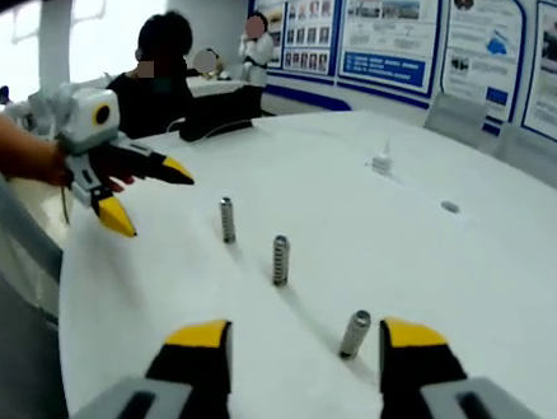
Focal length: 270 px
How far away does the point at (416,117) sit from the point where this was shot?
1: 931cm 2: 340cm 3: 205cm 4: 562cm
3: 205cm
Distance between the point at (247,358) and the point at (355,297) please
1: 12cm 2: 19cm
1: 12cm
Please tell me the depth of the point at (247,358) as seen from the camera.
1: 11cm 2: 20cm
2: 20cm
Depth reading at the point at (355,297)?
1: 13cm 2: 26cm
2: 26cm
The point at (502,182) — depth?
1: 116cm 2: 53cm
2: 53cm
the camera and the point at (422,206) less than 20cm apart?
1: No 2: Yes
1: No
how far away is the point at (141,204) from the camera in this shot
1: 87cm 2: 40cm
2: 40cm
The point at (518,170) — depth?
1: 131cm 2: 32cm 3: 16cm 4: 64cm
4: 64cm
